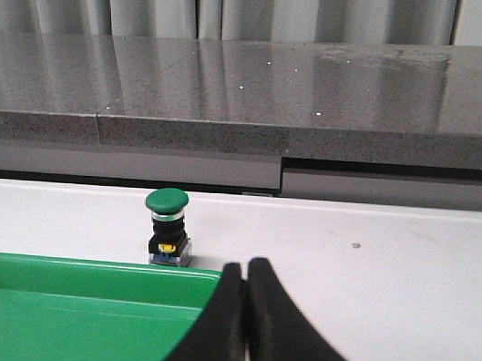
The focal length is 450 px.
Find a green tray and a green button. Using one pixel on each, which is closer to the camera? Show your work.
Green tray: at (49, 328), depth ≈ 35.6 cm
Green button: at (165, 201), depth ≈ 39.3 cm
Compare the depths: 35.6 < 39.3
Answer: green tray
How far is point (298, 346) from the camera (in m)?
0.07
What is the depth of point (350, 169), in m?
0.55
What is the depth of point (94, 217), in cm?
51.7
